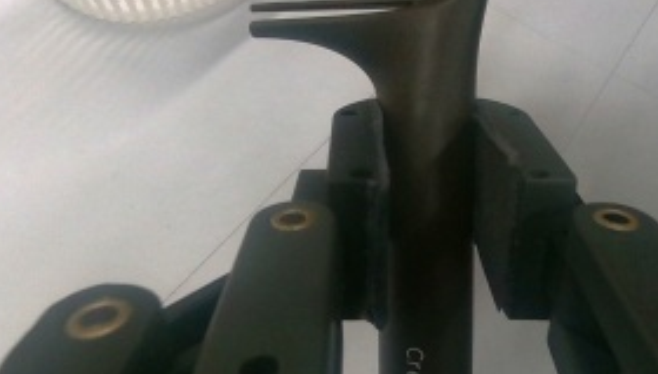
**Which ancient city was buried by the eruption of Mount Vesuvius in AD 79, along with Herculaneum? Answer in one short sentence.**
Pompeii was buried by that eruption.

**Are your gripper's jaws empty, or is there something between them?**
There is a dark, smooth object between the jaws.

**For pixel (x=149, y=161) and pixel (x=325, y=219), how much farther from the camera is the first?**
About 15.3 centimeters.

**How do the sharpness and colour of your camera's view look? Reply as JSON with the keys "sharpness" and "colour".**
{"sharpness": "soft", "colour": "muted"}

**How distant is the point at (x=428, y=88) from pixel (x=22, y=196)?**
About 19.0 centimeters.

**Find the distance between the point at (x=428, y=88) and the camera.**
About 9.3 centimeters.

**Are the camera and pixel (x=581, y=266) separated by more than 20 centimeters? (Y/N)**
N.

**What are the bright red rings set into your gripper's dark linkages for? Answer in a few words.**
They're brass-coloured, not red; probably pivot bushings.

